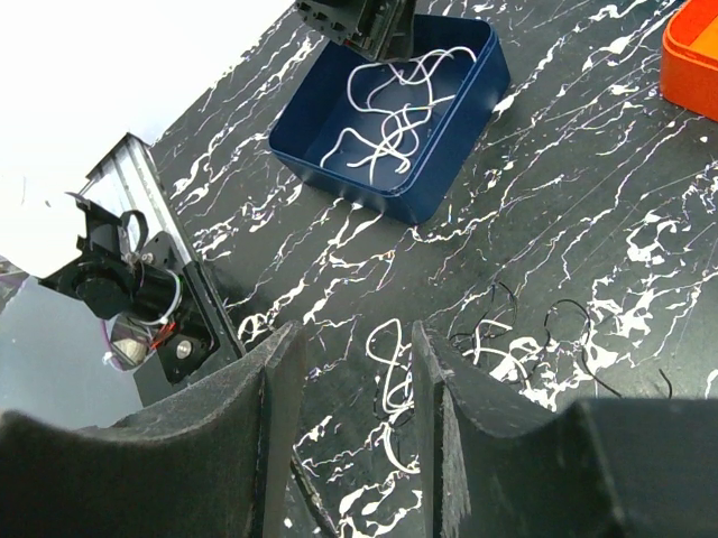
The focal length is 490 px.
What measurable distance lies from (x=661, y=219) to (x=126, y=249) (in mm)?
473

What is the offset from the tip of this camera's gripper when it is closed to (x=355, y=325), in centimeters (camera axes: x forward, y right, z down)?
(29.3, -0.2, 3.2)

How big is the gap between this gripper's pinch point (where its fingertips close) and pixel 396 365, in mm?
268

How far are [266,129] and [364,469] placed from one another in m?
0.41

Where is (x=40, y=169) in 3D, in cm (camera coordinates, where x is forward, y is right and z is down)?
(71.4, -45.5, -14.2)

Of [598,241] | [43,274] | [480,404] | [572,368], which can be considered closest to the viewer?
[480,404]

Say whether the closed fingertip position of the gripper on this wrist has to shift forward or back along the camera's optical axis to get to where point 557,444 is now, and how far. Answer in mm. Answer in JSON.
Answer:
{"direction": "back", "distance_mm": 110}

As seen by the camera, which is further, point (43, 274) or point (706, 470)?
point (43, 274)

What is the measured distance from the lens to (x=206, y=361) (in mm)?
515

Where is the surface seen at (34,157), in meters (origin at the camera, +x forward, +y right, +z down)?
(0.699, -0.455, -0.156)

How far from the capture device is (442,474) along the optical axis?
8.3 centimetres

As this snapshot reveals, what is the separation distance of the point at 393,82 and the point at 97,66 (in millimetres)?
413

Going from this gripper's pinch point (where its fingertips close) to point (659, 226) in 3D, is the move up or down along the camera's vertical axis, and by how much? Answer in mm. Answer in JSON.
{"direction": "up", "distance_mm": 50}

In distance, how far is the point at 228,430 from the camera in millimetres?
76

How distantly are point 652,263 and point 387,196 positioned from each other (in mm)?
210

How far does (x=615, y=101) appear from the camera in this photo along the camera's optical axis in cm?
40.1

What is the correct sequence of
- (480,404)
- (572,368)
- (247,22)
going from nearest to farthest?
(480,404)
(572,368)
(247,22)

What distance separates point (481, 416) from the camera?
7.2 cm

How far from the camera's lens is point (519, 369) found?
1.177 feet

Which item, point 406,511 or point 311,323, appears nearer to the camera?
point 406,511

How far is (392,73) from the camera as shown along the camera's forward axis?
21.02 inches

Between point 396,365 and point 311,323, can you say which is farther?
point 311,323

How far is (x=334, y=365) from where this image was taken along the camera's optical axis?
0.44 meters

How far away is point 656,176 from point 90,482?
16.37 inches

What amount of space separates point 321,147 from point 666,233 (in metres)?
0.35

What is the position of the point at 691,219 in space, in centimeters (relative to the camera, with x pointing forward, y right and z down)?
(33.9, 24.1, -3.6)

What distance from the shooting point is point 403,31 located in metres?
0.42
